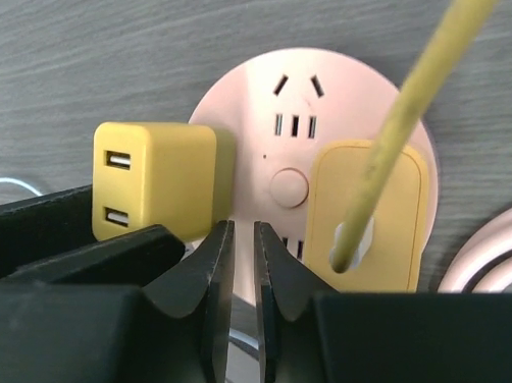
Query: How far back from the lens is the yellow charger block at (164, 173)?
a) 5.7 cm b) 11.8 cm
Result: b) 11.8 cm
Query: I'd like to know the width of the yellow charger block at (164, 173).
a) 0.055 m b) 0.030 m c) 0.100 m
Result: b) 0.030 m
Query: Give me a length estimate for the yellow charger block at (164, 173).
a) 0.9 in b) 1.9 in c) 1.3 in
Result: b) 1.9 in
